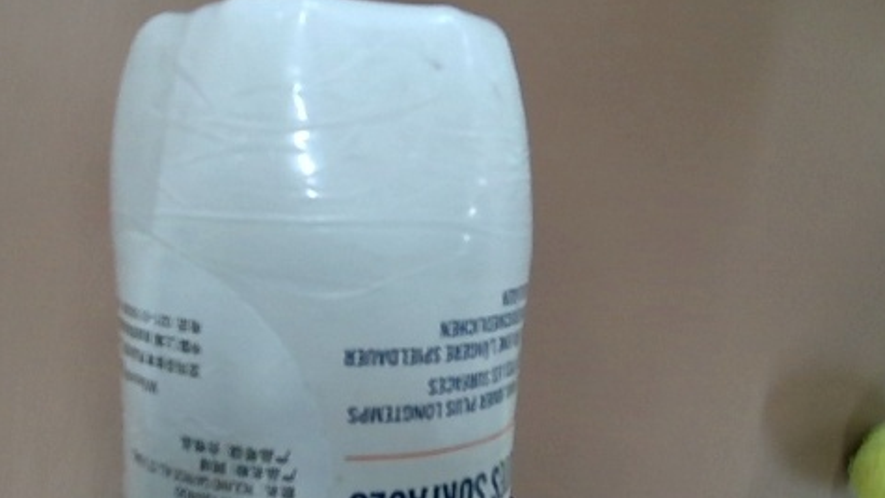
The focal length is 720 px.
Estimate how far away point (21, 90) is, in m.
0.25
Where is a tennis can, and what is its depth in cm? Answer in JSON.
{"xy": [312, 280], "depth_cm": 12.4}
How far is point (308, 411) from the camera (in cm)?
12.5
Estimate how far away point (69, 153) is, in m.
0.26
